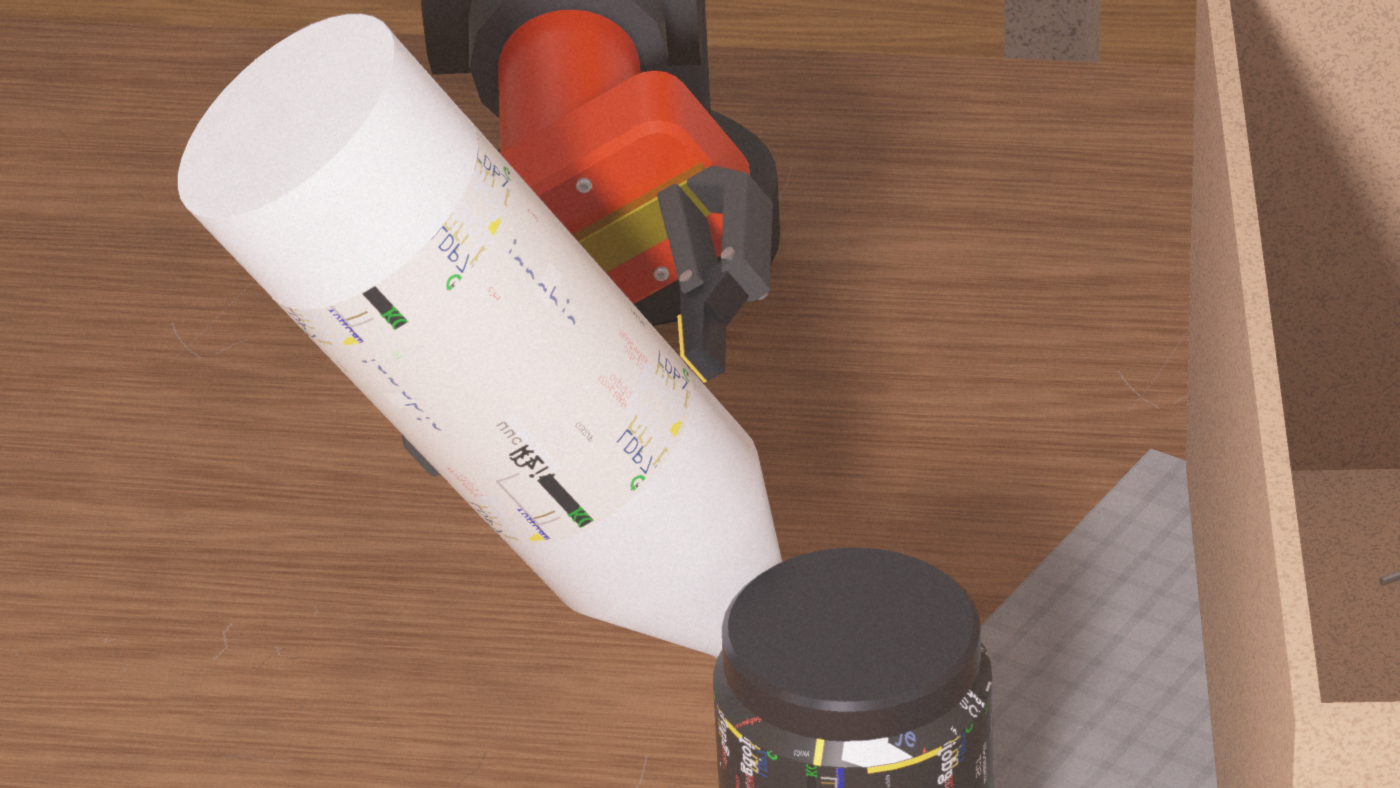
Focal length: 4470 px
### Which is nearest the camera out of pixel (x=829, y=462) and pixel (x=802, y=619)?
pixel (x=802, y=619)

### i need the depth for the bottle near (x=482, y=330)
Answer in m. Just the number.
1.27

### How far away from the viewer does the jar near (x=853, y=677) sit? Answer in m. Just the number.
1.28

### I want to know how far pixel (x=1271, y=302) is from the camera. Answer in m. Just the number.
1.53

### What's the range from the camera to pixel (x=1373, y=68)? Answer in m. Just the number.
1.48

